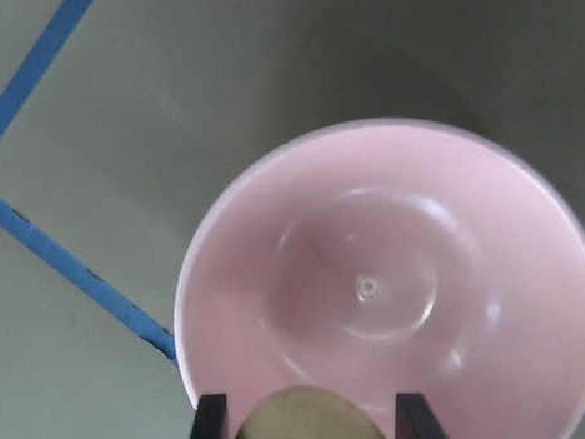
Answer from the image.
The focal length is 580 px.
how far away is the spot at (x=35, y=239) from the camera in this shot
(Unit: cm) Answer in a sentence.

I'd say 24.1 cm.

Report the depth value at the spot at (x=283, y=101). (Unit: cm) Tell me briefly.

Close to 22.7 cm.

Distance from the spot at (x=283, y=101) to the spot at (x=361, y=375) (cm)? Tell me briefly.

~11.4 cm

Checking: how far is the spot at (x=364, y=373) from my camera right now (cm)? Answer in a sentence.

It's 23.4 cm away.

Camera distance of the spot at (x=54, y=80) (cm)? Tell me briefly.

Estimated at 22.9 cm.

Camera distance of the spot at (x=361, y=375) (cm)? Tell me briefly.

About 23.4 cm.

